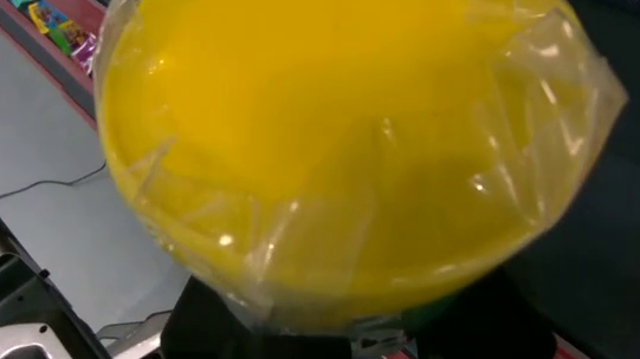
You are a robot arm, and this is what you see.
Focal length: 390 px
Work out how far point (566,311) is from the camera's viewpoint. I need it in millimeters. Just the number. 223
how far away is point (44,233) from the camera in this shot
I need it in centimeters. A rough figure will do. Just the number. 127
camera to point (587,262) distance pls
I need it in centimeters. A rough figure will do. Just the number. 24
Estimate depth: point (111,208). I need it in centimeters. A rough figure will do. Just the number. 128
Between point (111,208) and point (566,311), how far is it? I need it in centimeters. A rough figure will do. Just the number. 135
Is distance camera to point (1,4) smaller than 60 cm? No
